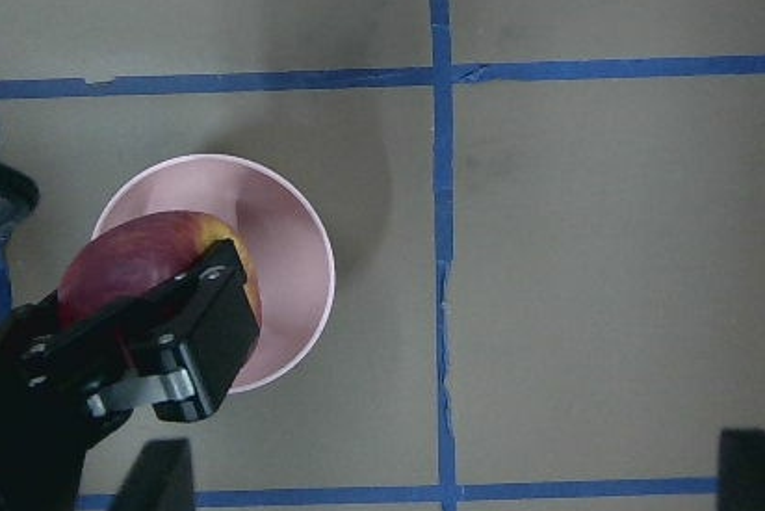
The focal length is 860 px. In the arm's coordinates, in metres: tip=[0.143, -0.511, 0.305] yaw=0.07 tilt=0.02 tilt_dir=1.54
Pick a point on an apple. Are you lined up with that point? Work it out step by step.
Apple: at (129, 261)
Spot straight below the gripper: (412, 205)
Error right in the image ≈ -0.109 m
Error up in the image ≈ 0.004 m
Image right, in the arm's axes = (cos(yaw), sin(yaw)) = (cos(0.07), sin(0.07)) = (0.998, 0.070)
Image up, in the arm's axes = (-sin(yaw), cos(yaw)) = (-0.070, 0.998)
Move = error right × image right + error up × image up = -0.109 × (0.998, 0.070) + 0.004 × (-0.070, 0.998) = (-0.109, -0.004) m
Target = tip + move = (0.143, -0.511) + (-0.109, -0.004) = (0.034, -0.515) m
Length of the move = √((-0.109)² + (-0.004)²) = 0.109 m
Lined up (within 0.02 m)? 0.109 ≥ 0.02, so no
